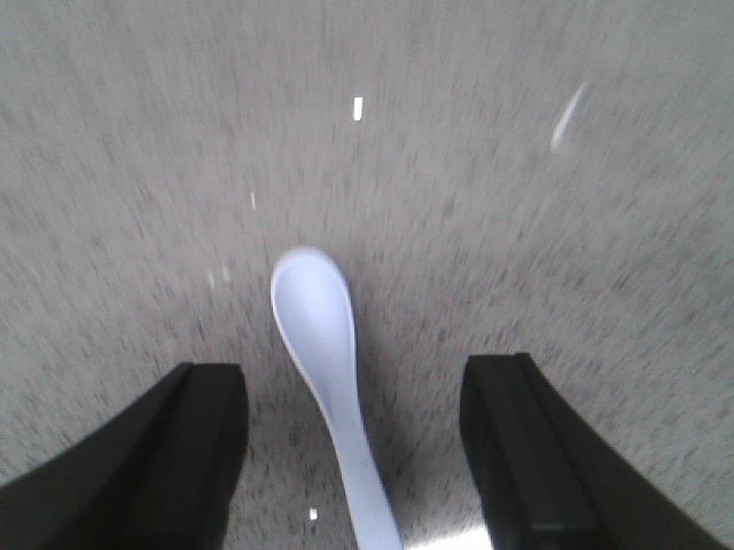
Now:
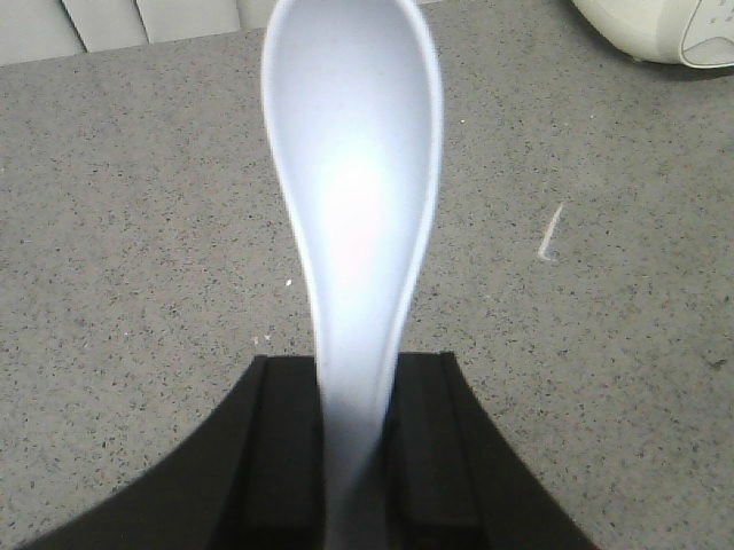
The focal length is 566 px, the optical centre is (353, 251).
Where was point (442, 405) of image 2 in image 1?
on the gripper
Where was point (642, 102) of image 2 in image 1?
out of view
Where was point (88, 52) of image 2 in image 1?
out of view
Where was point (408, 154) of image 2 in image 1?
moved
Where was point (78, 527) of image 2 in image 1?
on the gripper
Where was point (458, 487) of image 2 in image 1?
on the gripper
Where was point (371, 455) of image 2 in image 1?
moved
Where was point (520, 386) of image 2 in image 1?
[563, 331]
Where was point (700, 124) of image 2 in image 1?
out of view
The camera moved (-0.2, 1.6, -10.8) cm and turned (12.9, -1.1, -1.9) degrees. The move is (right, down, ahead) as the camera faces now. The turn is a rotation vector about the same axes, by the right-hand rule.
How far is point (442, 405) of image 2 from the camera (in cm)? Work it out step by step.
Same point in image 1: it moves with the camera, so can't triangulate
Estimated depth ~ 9.7 cm
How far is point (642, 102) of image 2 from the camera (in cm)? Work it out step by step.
Same point in image 1: out of view, so can't triangulate
Estimated depth ~ 51.7 cm
